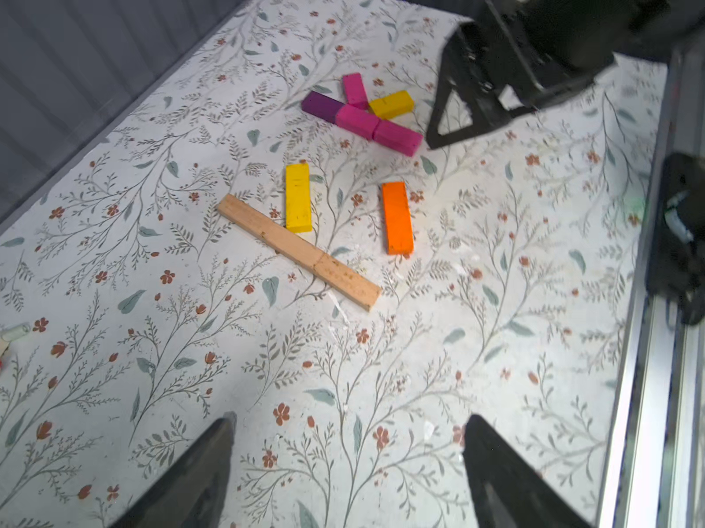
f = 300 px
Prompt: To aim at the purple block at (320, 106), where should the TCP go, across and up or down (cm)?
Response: Left by 3.6 centimetres, up by 8.3 centimetres

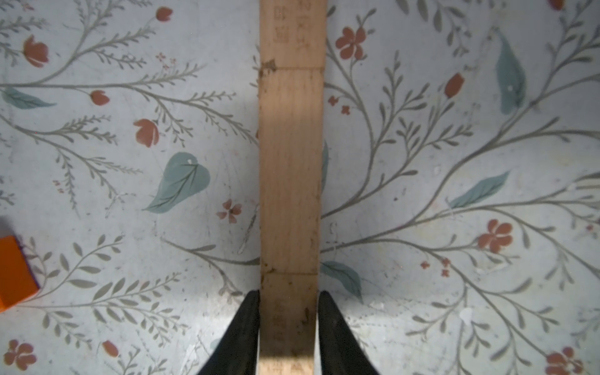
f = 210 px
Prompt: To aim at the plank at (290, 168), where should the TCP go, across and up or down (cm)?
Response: Left by 0.1 centimetres, up by 5.6 centimetres

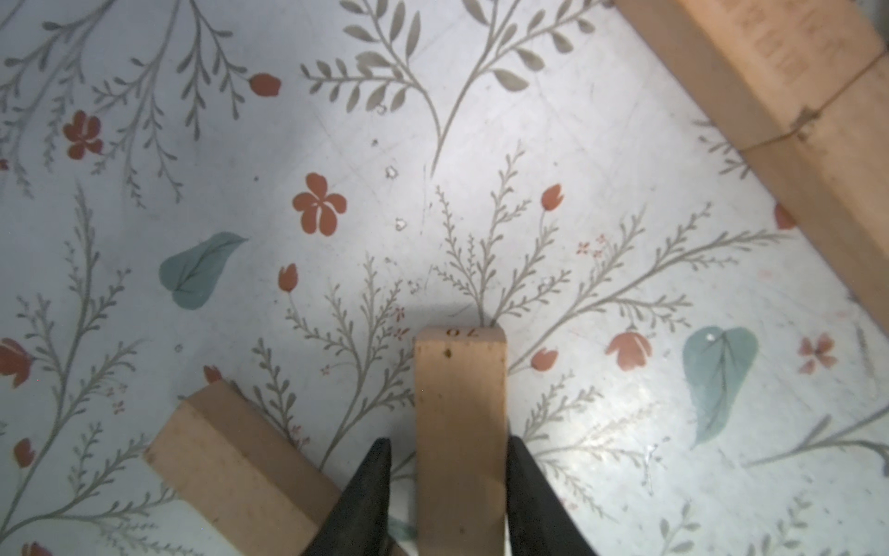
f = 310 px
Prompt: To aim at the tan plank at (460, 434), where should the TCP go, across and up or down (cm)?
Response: Right by 0.4 centimetres, up by 1.6 centimetres

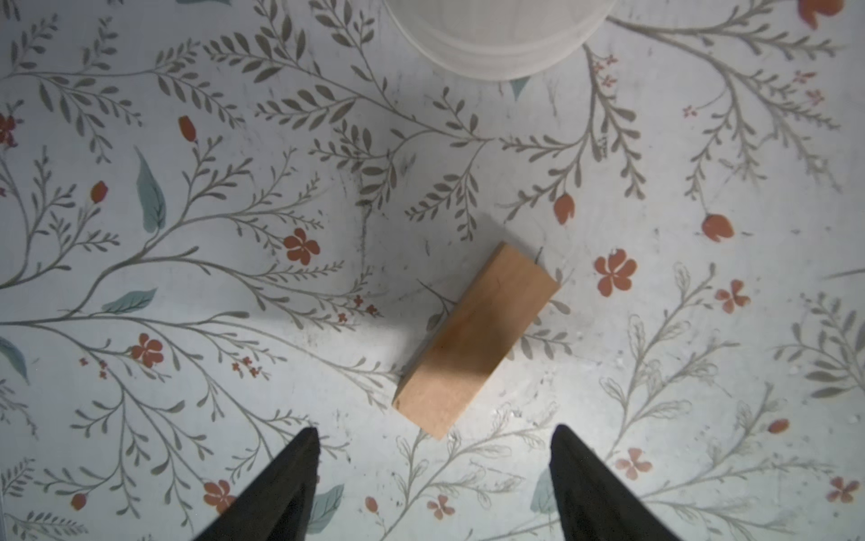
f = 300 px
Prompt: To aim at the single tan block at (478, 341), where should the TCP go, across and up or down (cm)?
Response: Right by 1.7 centimetres, up by 1.4 centimetres

